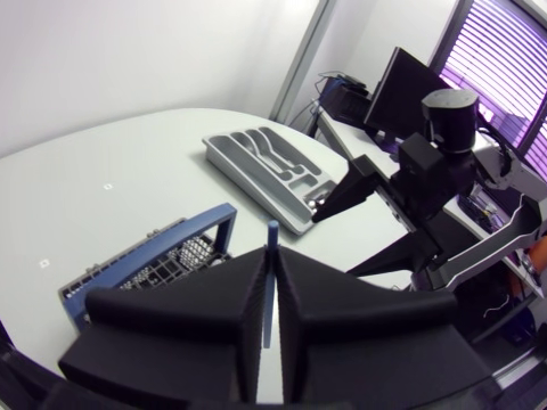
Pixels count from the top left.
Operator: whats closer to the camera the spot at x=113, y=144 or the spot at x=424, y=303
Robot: The spot at x=424, y=303
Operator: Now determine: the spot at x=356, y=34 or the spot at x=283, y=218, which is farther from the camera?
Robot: The spot at x=356, y=34
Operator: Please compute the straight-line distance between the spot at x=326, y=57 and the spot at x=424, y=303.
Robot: 187.1 centimeters
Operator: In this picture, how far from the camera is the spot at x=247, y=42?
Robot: 92.3 centimeters
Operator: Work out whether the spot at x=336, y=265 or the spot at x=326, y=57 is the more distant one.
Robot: The spot at x=326, y=57
